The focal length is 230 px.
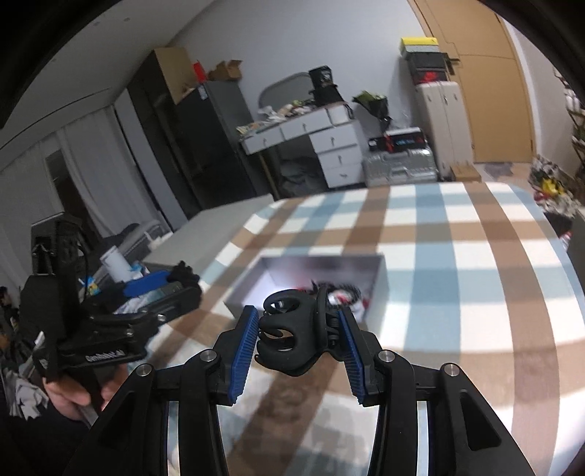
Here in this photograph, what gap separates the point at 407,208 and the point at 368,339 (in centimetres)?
41.4

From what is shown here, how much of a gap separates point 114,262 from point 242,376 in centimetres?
130.2

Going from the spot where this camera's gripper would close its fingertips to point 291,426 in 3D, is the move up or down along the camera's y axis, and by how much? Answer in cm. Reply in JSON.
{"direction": "down", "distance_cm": 13.2}

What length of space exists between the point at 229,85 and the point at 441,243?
233.9 cm

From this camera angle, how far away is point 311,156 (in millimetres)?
2027

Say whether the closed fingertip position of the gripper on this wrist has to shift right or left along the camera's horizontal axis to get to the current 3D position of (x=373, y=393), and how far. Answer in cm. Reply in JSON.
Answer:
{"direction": "right", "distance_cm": 2.4}

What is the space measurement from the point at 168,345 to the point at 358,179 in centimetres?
164.4

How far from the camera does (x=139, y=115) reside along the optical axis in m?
1.928

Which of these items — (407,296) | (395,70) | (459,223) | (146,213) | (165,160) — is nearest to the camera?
(407,296)

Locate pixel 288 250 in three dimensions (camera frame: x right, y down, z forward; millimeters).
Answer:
(-20, -7, 459)

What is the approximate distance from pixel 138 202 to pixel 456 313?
3.673 metres

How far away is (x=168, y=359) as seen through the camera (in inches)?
11.96

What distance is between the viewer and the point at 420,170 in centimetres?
116.2

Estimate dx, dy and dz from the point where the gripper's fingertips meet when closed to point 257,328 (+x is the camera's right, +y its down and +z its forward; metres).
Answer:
(-0.023, 0.003, -0.016)

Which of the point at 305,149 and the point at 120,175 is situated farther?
the point at 120,175

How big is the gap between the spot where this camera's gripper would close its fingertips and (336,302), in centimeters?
14.9

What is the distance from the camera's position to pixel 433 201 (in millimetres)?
410

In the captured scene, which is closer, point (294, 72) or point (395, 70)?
point (395, 70)

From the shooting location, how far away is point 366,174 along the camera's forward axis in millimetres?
1342

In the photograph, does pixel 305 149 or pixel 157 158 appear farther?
pixel 157 158

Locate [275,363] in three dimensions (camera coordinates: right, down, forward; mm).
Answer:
(-12, 56, 105)

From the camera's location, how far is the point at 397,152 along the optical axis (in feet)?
3.858

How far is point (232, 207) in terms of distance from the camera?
0.743 metres

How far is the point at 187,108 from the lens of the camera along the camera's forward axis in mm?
1647

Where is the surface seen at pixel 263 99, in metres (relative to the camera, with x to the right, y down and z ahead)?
(-0.337, -1.491, 1.796)

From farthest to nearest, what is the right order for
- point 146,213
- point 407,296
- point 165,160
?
point 146,213, point 165,160, point 407,296

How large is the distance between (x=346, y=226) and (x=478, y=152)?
1.986 m
